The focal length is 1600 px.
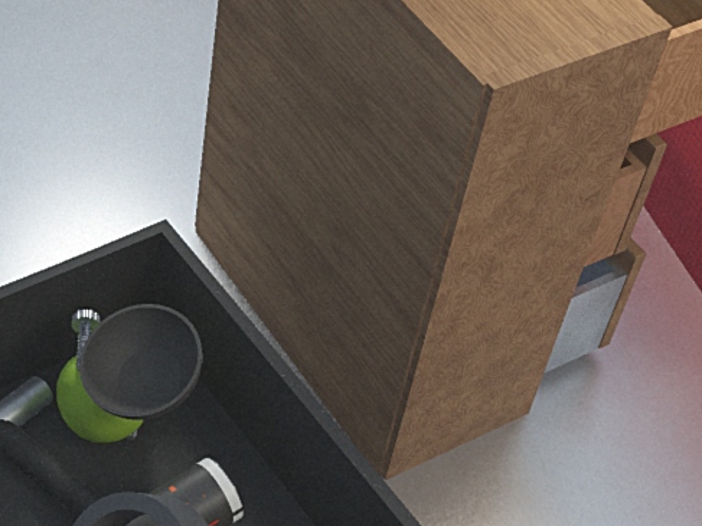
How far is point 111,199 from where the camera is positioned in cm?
154.0

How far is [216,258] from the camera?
1.504m

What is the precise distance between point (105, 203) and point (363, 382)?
14.01 inches

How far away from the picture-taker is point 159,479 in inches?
52.32

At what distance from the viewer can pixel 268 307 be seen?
1.442 meters

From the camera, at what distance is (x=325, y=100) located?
48.34 inches

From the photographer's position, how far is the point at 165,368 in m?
1.293

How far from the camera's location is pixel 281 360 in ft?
4.205

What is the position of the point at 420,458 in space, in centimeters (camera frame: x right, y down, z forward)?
(5.9, 16.7, 137.4)

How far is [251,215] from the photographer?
55.44 inches

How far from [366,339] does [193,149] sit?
1.276ft

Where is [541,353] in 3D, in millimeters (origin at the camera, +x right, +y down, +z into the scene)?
(161, 77, 1364)

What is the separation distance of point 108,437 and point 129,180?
1.110ft

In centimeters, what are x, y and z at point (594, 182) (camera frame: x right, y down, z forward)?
(18.2, -6.0, 120.6)

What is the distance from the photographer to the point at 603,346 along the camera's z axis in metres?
1.480
